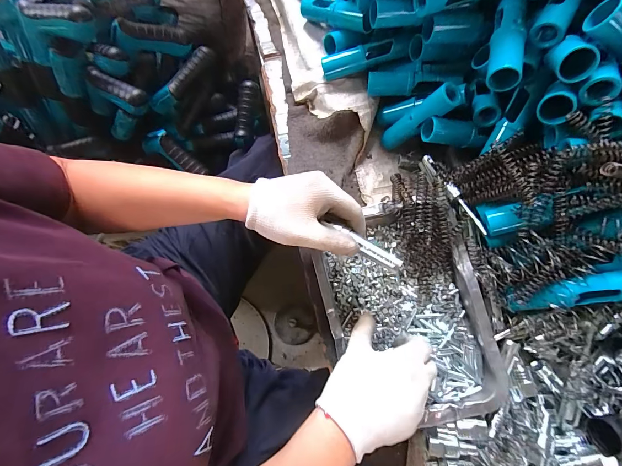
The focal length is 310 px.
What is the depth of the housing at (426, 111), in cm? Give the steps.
Endpoints: (381, 143), (461, 87)
True span ≈ 12.7 cm
Span in the image = √((461 - 381)² + (143 - 87)²) = 98 px
Distance = focal length × true span / span in the image = 310 × 12.7 / 98 = 40.2 cm
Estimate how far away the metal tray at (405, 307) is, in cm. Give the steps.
Endpoints: (369, 206), (445, 424)
True span ≈ 28.1 cm
Span in the image = √((445 - 369)² + (424 - 206)²) = 231 px
Distance = focal length × true span / span in the image = 310 × 28.1 / 231 = 37.7 cm
